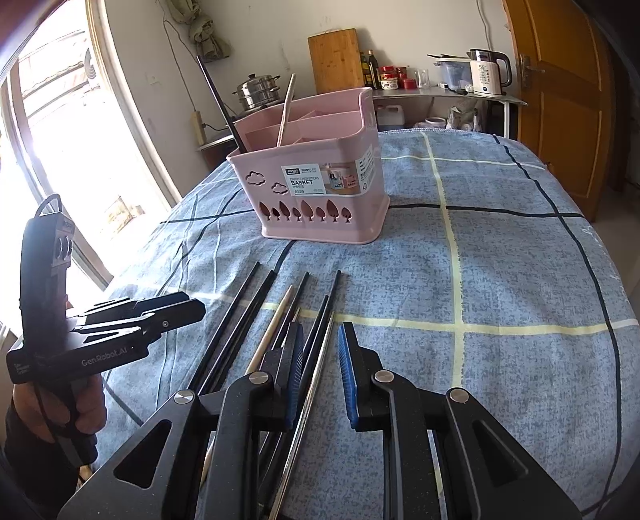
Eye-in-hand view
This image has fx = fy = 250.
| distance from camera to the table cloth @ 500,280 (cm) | 16 |
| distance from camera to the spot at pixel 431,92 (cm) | 85 |
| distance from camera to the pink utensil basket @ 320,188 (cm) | 22 |
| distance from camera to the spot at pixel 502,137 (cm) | 35 |
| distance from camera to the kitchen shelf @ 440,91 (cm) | 84 |
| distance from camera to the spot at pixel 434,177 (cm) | 29 |
